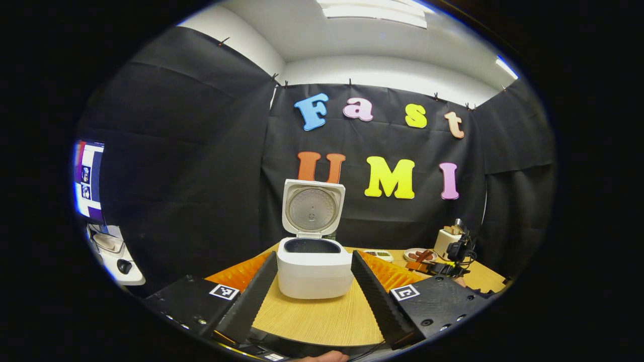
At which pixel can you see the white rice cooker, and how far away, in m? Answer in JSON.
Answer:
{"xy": [314, 274], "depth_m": 0.325}

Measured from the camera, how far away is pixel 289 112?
3.577 feet

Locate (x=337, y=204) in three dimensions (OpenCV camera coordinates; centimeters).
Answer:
(6.4, 9.7, 61.0)

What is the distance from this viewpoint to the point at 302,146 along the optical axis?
106.1 cm

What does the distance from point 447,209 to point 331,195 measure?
2.759 ft

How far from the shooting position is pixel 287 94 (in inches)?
43.39

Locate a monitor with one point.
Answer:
[88,181]

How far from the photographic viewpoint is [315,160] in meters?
1.03

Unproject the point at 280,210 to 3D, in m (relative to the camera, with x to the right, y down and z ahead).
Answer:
(-0.265, 0.209, 1.032)

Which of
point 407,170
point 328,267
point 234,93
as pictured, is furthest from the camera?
point 407,170

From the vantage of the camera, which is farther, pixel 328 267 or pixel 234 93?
pixel 234 93

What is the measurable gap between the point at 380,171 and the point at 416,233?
0.52 m

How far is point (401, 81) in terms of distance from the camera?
1075 millimetres

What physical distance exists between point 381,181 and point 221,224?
1003mm

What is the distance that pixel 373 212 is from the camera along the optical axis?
3.099 feet

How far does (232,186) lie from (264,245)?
0.52 m

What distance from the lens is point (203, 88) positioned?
515mm

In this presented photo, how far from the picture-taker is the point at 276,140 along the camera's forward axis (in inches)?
41.49

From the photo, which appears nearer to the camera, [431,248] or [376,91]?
[431,248]
